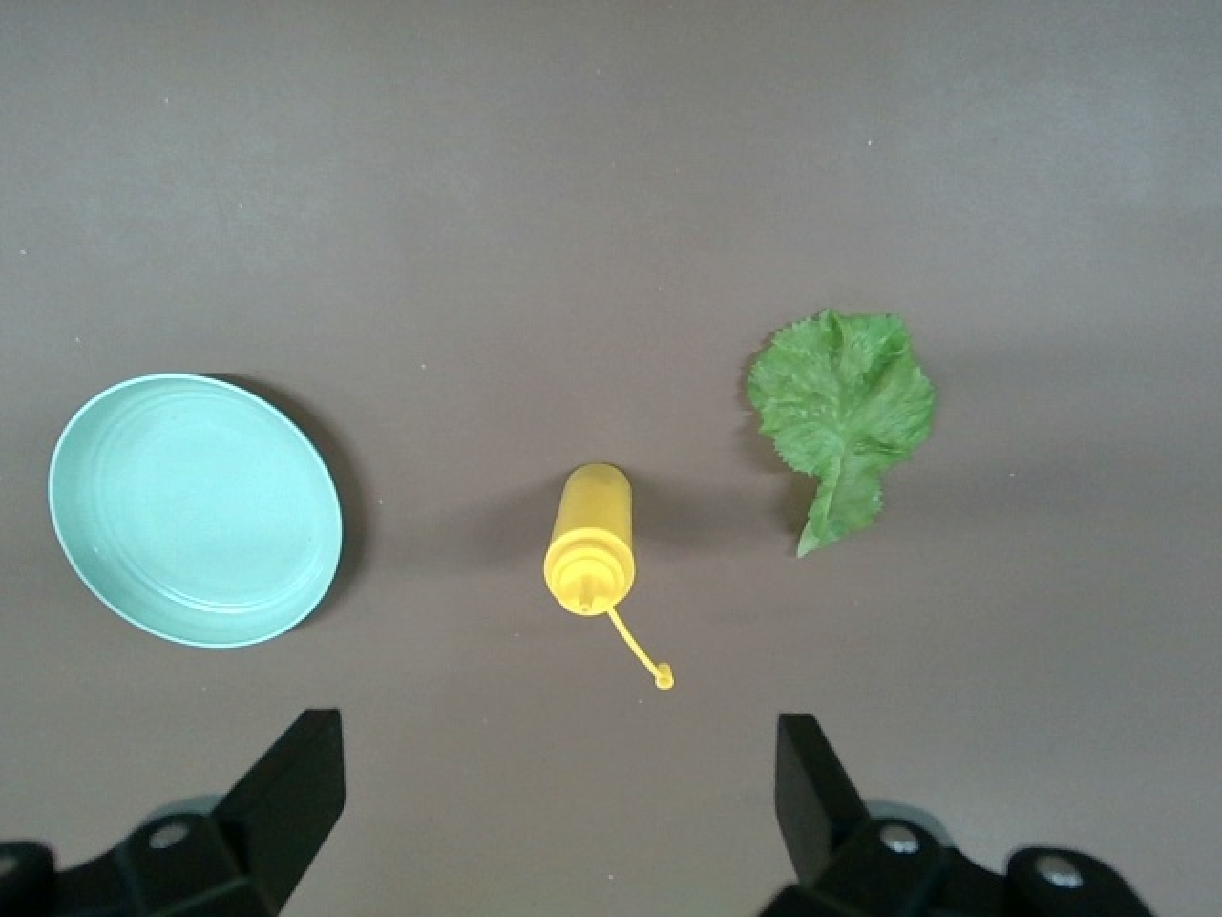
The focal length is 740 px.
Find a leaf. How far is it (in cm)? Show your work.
Pixel: (837, 386)
Edges: (816, 316), (878, 511)
Size in the image = √((878 - 816)² + (511 - 316)²) = 205 px
Real size ≈ 14.1 cm
Distance from the camera = focal length × real size / size in the image = 740 × 14.1 / 205 = 50.9 cm
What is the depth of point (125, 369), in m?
0.498
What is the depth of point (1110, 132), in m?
0.448
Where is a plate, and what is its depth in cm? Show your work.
Pixel: (197, 516)
Edges: (50, 511), (338, 511)
Size in the image = 338 - 50 = 288 px
Real size ≈ 19.6 cm
Distance from the camera = focal length × real size / size in the image = 740 × 19.6 / 288 = 50.4 cm
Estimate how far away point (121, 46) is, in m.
0.444
